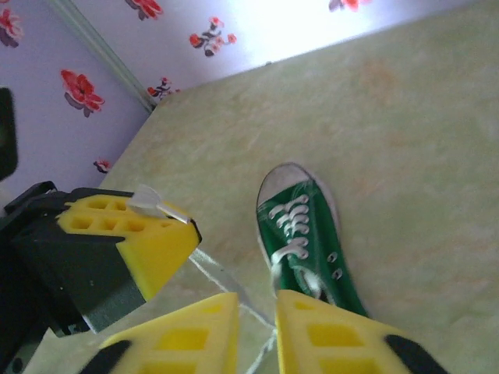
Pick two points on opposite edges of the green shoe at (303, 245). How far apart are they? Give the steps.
Physical size: about 8.1 cm
Opposite edges: (265, 257), (338, 235)
Size in the image = sqrt((338 - 265)^2 + (257 - 235)^2) = 76 px
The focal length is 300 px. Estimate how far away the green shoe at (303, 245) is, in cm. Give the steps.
Distance = focal length * physical size / size in the image = 300 * 8.1 / 76 = 32.0 cm
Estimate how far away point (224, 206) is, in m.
0.441
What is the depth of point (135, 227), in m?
0.149
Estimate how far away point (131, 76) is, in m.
0.834
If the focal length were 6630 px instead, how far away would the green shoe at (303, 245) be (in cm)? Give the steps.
Distance = focal length * physical size / size in the image = 6630 * 8.1 / 76 = 706.6 cm
